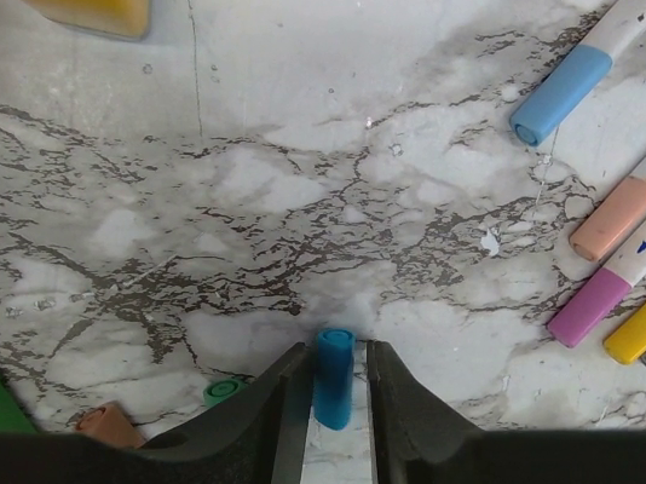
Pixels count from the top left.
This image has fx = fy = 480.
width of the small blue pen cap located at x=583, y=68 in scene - 0.012 meters.
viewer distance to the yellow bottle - 0.090 meters.
